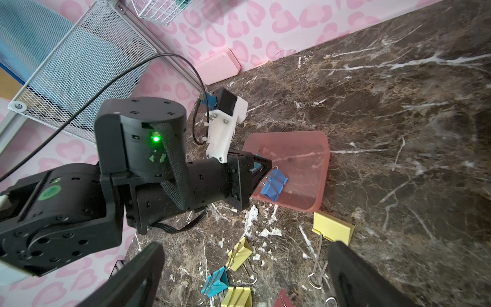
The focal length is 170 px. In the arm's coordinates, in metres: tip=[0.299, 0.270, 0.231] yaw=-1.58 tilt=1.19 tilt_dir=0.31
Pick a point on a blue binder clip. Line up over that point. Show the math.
Blue binder clip: at (273, 187)
Going straight down, the gripper lands at: (339, 272)
Error right in the image ~ -0.073 m
Error up in the image ~ 0.127 m
Image right, in the arm's axes = (cos(yaw), sin(yaw)) = (cos(-1.58), sin(-1.58)) = (-0.009, -1.000)
Image up, in the arm's axes = (-sin(yaw), cos(yaw)) = (1.000, -0.009)
Move = error right * image right + error up * image up = -0.073 * (-0.009, -1.000) + 0.127 * (1.000, -0.009) = (0.128, 0.072) m
Goal = tip + move = (0.299, 0.270) + (0.128, 0.072) = (0.427, 0.342) m
Distance to move = sqrt(0.128**2 + 0.072**2) = 0.147 m
Lined up before moving (within 0.02 m)? 0.147 >= 0.02, so no
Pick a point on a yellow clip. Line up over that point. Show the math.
Yellow clip: at (239, 295)
Going straight down, the gripper lands at: (339, 272)
Error right in the image ~ -0.165 m
Error up in the image ~ -0.029 m
Image right, in the arm's axes = (cos(yaw), sin(yaw)) = (cos(-1.58), sin(-1.58)) = (-0.009, -1.000)
Image up, in the arm's axes = (-sin(yaw), cos(yaw)) = (1.000, -0.009)
Move = error right * image right + error up * image up = -0.165 * (-0.009, -1.000) + (-0.029) * (1.000, -0.009) = (-0.028, 0.165) m
Goal = tip + move = (0.299, 0.270) + (-0.028, 0.165) = (0.271, 0.435) m
Distance to move = sqrt((-0.028)**2 + 0.165**2) = 0.167 m
Lined up before moving (within 0.02 m)? 0.167 >= 0.02, so no
